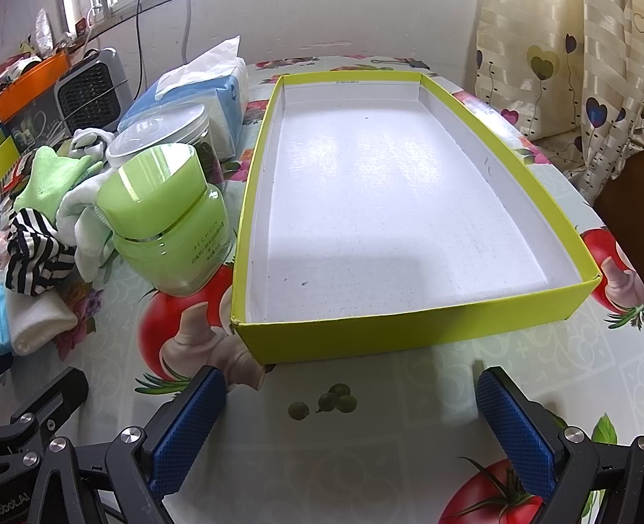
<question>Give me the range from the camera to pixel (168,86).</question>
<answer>7.3 inches</answer>
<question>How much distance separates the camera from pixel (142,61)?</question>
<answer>19.9 inches</answer>
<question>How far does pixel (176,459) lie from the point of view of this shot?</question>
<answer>2.6 inches</answer>
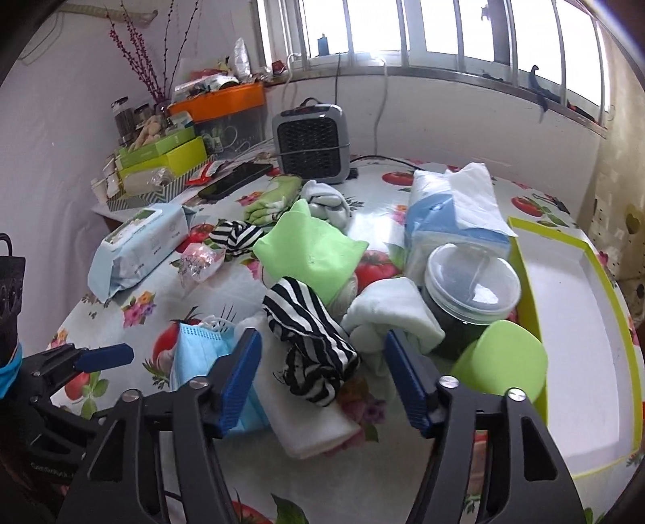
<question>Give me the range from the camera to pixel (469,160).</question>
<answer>19.4 inches</answer>
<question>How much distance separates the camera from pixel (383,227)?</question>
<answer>11.3 inches</answer>
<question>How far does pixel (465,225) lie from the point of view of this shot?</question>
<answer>6.4 inches</answer>
